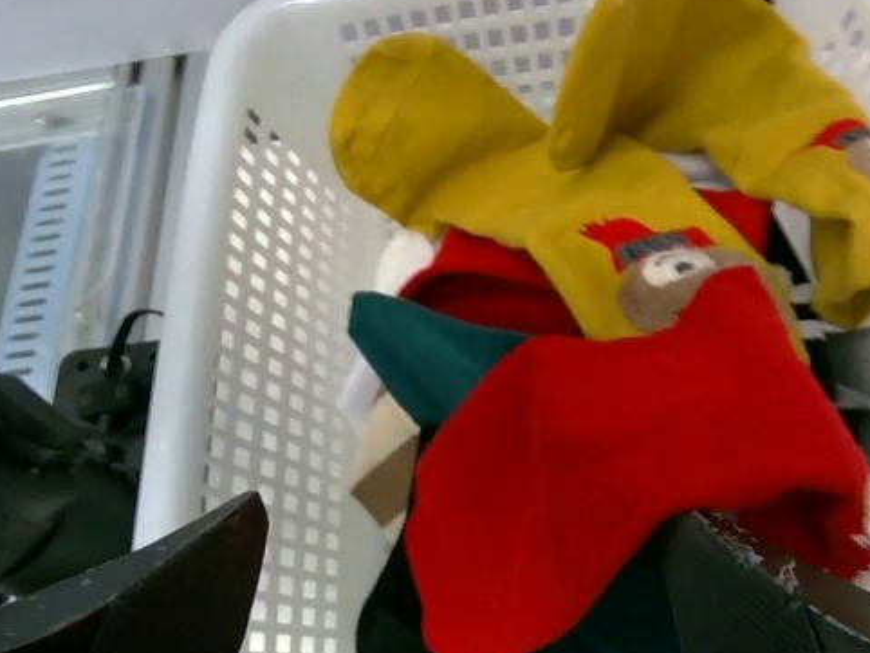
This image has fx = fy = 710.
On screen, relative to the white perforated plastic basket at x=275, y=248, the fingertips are lower.
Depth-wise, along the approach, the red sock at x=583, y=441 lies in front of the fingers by 0.012 m.
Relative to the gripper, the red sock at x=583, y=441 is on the right.
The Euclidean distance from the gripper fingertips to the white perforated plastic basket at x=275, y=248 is 0.187 m.
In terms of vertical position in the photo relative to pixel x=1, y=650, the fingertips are further up.
